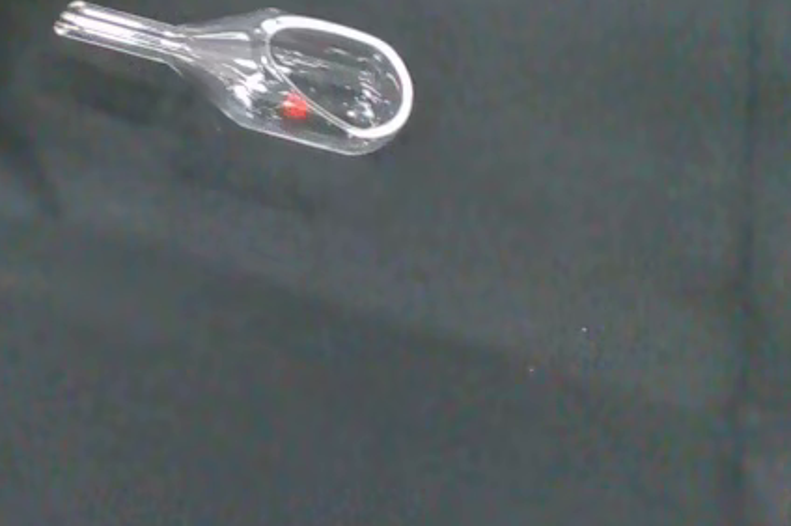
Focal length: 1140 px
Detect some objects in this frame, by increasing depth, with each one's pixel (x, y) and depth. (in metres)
1. small red bead: [295, 107], 0.329 m
2. clear glass scoop: [329, 86], 0.331 m

